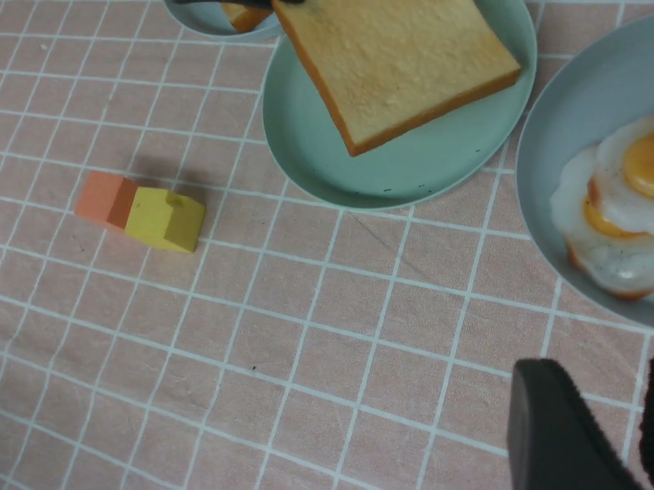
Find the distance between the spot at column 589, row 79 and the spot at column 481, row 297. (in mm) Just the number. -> 144
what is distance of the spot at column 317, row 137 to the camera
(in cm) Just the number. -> 43.5
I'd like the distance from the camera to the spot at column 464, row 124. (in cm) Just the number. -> 39.4
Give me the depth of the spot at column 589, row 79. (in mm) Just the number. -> 361
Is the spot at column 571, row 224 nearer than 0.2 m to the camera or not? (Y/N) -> N
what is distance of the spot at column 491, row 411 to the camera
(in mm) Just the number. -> 334
